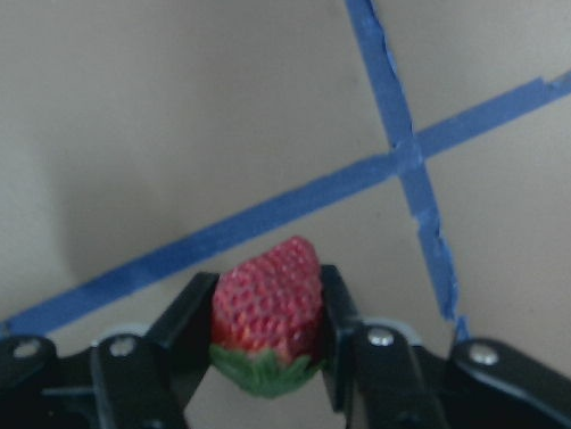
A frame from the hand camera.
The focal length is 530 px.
the strawberry located at (266, 300) - width: 3 cm
lens-to-strawberry located at (266, 300) distance: 13 cm
